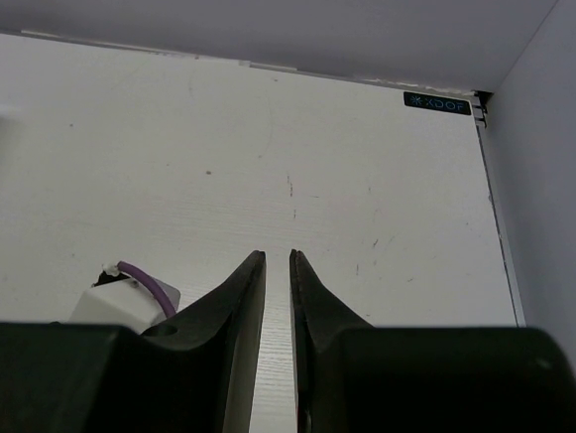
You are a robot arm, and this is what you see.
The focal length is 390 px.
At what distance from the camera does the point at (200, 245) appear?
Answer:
That's 0.462 meters.
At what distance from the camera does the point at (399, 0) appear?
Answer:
That's 0.544 meters.
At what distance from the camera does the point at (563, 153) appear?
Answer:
That's 0.467 meters.
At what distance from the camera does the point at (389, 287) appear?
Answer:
That's 0.454 meters.
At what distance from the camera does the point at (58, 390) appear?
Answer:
That's 0.031 meters.
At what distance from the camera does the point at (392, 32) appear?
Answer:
That's 0.586 meters.
